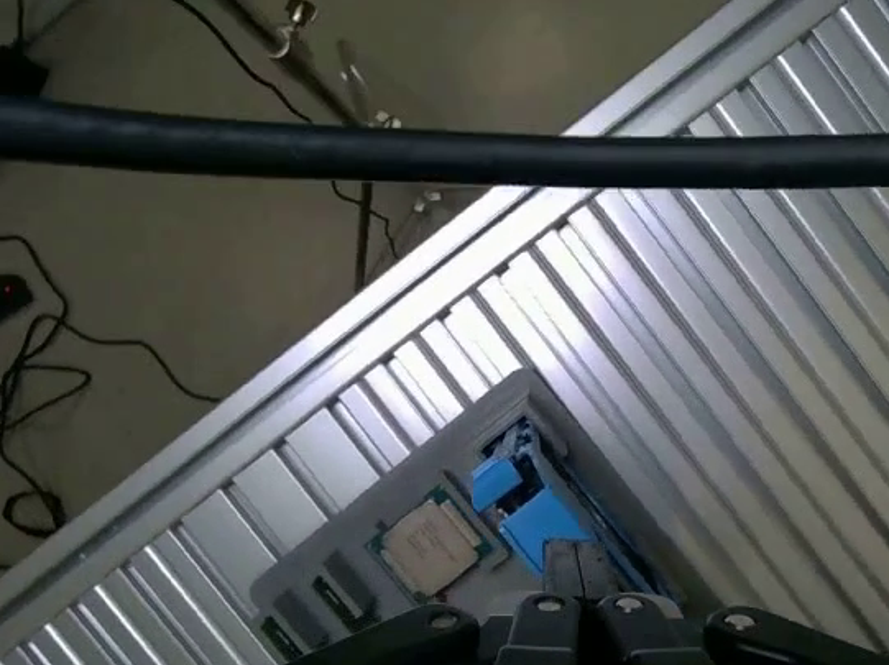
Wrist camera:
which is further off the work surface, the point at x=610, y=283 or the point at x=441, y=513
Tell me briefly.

The point at x=441, y=513 is higher.

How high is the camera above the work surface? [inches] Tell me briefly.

The camera is at 13.9 in.

